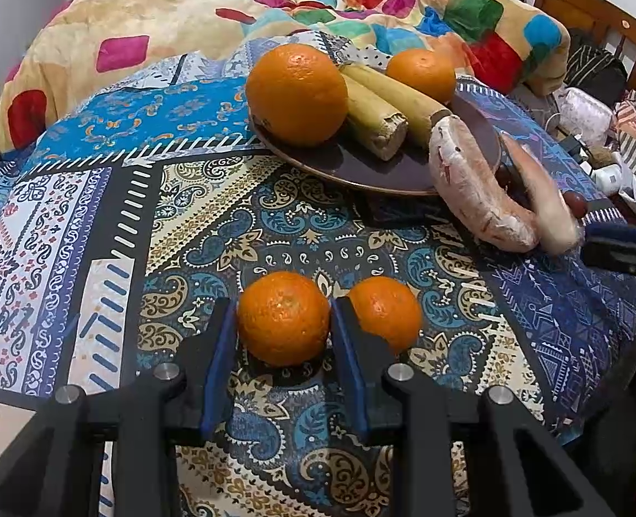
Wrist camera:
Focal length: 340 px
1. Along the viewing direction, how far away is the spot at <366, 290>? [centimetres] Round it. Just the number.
13
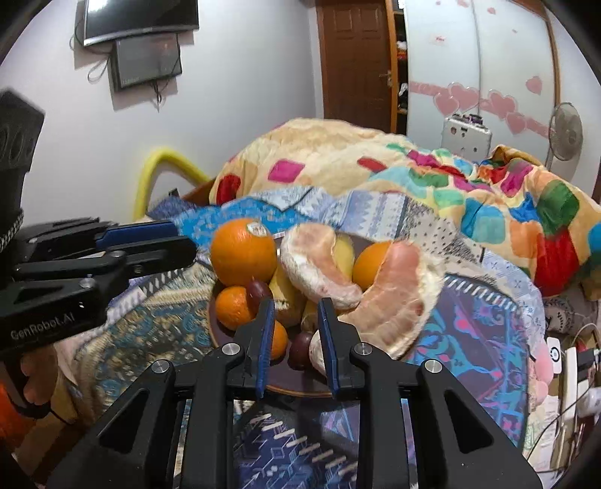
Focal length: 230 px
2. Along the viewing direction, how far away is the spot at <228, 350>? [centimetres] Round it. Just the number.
8
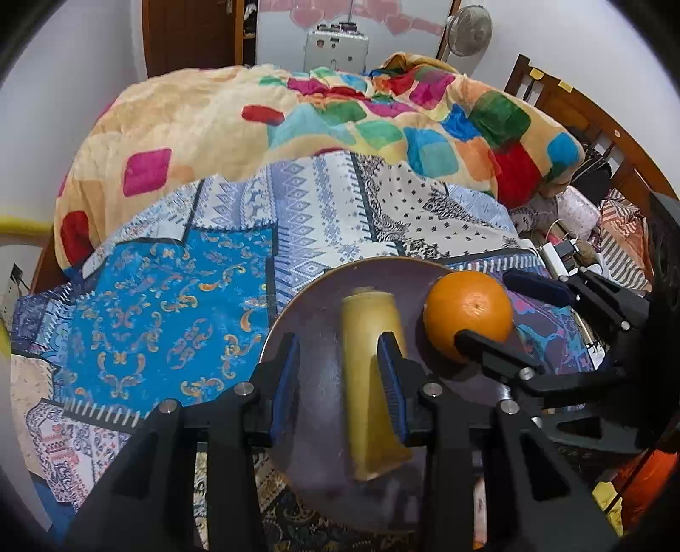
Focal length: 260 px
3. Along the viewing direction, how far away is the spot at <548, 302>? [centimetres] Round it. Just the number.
14
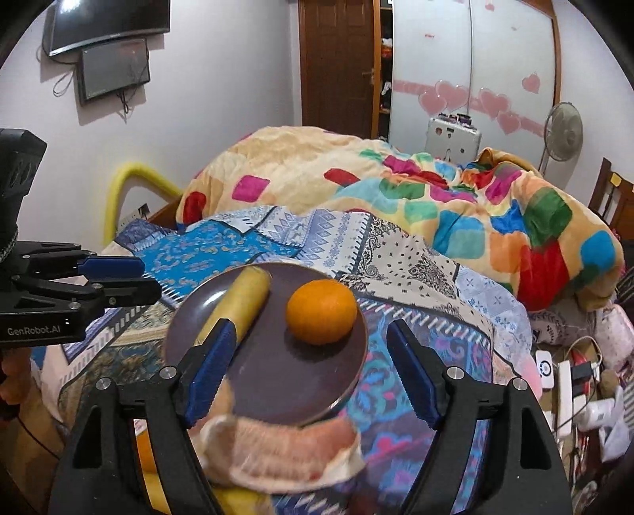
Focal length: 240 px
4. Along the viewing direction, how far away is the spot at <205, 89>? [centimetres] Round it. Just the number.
124
